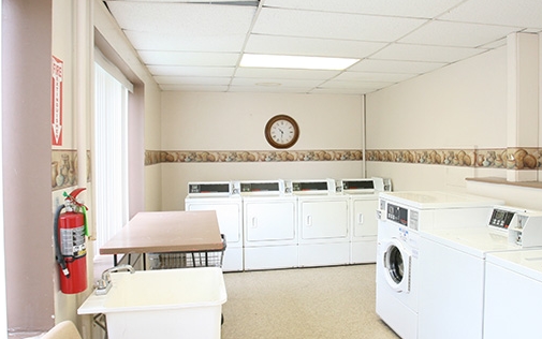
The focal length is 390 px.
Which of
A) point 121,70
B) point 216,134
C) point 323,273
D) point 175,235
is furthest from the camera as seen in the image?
point 216,134

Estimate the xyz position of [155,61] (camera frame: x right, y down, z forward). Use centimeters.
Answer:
(-113, -106, 389)

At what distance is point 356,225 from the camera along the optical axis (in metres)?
5.01

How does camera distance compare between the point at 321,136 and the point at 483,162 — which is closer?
the point at 483,162

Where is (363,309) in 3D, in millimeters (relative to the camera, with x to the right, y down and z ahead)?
(861, 1298, 3587)

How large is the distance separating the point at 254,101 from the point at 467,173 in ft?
10.2

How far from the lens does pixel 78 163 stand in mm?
1926

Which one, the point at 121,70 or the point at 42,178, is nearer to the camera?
the point at 42,178

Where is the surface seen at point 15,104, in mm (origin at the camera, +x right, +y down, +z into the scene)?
(-1020, -260, 1617)

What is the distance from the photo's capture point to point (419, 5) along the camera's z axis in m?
2.37

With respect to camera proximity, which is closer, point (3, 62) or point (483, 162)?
point (3, 62)

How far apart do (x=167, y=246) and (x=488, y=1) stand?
7.98 ft

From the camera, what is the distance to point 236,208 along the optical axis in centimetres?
482

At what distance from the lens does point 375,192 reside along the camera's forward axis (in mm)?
5137

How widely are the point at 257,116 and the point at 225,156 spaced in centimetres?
73

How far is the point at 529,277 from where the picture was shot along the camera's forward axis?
5.92 feet

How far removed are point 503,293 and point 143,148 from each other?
346 centimetres

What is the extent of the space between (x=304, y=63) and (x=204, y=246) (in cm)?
233

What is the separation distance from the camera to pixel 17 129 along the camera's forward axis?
5.31ft

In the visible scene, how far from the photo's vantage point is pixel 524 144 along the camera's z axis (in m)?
2.94

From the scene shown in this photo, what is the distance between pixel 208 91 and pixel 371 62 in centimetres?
257

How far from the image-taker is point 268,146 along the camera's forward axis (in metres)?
5.79

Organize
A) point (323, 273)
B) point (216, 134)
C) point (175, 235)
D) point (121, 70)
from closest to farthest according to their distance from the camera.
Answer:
point (175, 235), point (121, 70), point (323, 273), point (216, 134)
